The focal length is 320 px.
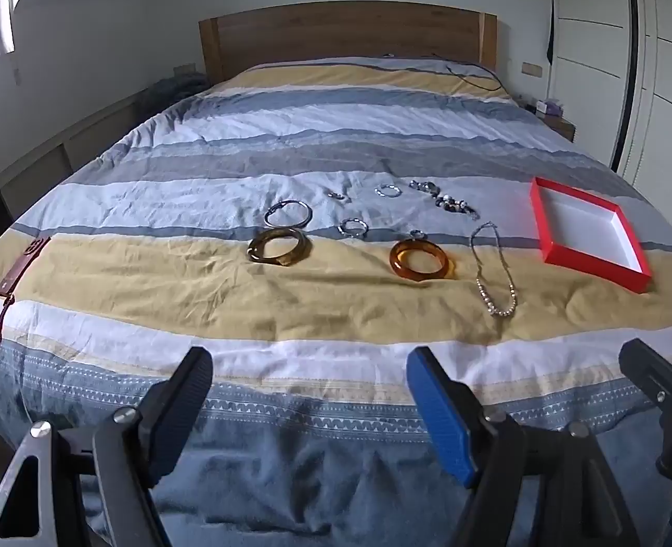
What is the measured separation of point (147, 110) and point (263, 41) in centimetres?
84.9

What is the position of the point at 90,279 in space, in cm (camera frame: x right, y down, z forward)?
(-35.6, 1.1, 36.5)

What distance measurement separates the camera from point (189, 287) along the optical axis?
14.15 inches

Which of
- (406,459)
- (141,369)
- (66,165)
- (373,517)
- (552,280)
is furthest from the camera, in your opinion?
(66,165)

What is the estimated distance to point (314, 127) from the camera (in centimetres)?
79.8

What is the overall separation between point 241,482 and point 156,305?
9.35 inches

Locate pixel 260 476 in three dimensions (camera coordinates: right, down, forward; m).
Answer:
(-0.053, 0.150, 0.197)

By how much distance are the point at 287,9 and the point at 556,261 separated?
1955 millimetres

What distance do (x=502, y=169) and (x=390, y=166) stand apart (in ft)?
0.84

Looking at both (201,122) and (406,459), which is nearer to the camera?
(406,459)

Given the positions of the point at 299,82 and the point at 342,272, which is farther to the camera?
the point at 299,82

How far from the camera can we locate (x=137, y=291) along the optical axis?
0.35 m

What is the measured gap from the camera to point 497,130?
0.83 m

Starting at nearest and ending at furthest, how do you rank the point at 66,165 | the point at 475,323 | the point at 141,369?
the point at 141,369 < the point at 475,323 < the point at 66,165

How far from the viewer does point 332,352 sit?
0.30m

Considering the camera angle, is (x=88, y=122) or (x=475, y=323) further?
(x=88, y=122)

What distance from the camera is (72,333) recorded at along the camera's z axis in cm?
29.0

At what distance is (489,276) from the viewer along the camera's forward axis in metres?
0.37

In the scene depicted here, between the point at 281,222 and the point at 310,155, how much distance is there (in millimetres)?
251

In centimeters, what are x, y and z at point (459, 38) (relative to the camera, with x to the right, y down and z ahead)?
(79.4, -141.6, 146.1)

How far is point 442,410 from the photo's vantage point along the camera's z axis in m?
0.08

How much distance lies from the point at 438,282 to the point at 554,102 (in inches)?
84.76

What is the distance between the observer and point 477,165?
60.0 centimetres
